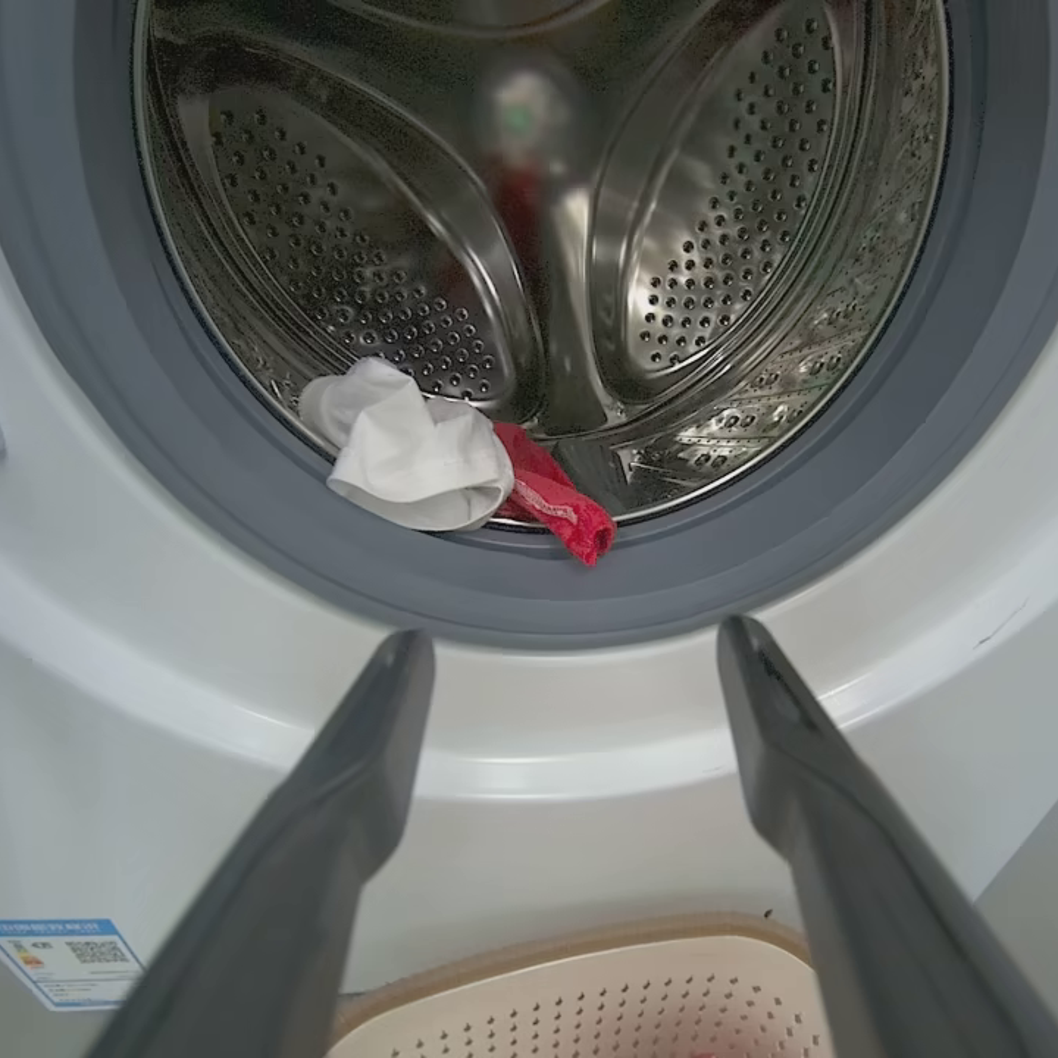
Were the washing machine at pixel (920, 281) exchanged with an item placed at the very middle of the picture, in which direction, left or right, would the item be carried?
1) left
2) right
2)
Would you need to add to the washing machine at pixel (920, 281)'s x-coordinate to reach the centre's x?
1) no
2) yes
1)
